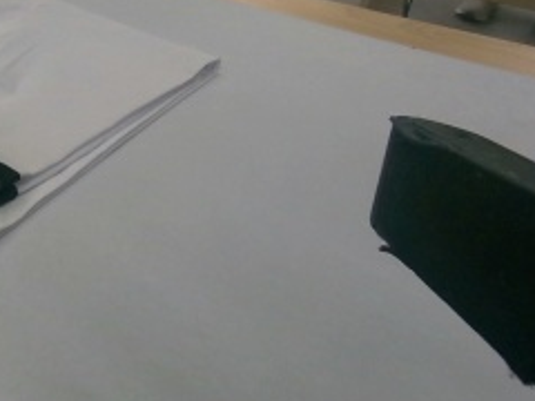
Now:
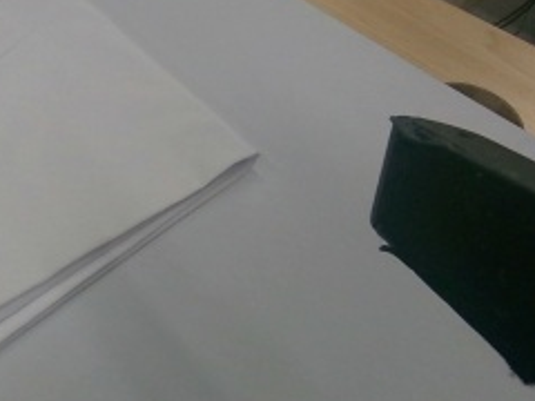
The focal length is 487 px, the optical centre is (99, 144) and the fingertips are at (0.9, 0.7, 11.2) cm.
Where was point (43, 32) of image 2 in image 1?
[62, 27]
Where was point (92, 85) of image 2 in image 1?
[104, 47]
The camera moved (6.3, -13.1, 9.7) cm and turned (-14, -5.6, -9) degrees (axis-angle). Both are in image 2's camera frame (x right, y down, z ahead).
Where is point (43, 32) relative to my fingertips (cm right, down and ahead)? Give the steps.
Match in image 1: (62, 27)
Lens distortion: small
Without the rotation = (62, 27) rotated by (14, 5.6, 9) degrees = (139, -110)
Shift in y = -110 - 32 = -142 px
Pixels from centre = -110 - 144 = -254 px
Depth = (focal length * move down - pixels from centre * move ahead) / shift = (487 * (-13.1) - (-254) * 9.7) / (-142) = (-6379.7 - (-2463.8)) / (-142) = -3915.9 / (-142) = 27.6 cm
Right of the camera = (x - centre x) * depth / focal length = (43 - 99) * 27.6 / 487 = -3.2 cm
Down from the camera = (y - centre y) * depth / focal length = (32 - 144) * 27.6 / 487 = -6.3 cm
From the fingertips = (right, down, depth) - fingertips = (-3.2, -6.3, 27.6) - (0.9, 0.7, 11.2) = (-4.1, -7.0, 16.4) cm
Between the fingers? no
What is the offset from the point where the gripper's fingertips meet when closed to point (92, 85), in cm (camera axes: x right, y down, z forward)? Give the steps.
Match in image 1: (104, 47)
Lens distortion: small
Without the rotation = (104, 47) rotated by (14, 5.6, 9) degrees = (181, -81)
Shift in y = -81 - 85 = -166 px
Pixels from centre = -81 - 144 = -225 px
Depth = (focal length * move down - pixels from centre * move ahead) / shift = (487 * (-13.1) - (-225) * 9.7) / (-166) = (-6379.7 - (-2182.5)) / (-166) = -4197.2 / (-166) = 25.3 cm
Right of the camera = (x - centre x) * depth / focal length = (92 - 99) * 25.3 / 487 = -0.4 cm
Down from the camera = (y - centre y) * depth / focal length = (85 - 144) * 25.3 / 487 = -3.1 cm
From the fingertips = (right, down, depth) - fingertips = (-0.4, -3.1, 25.3) - (0.9, 0.7, 11.2) = (-1.3, -3.8, 14.1) cm
Between the fingers? no
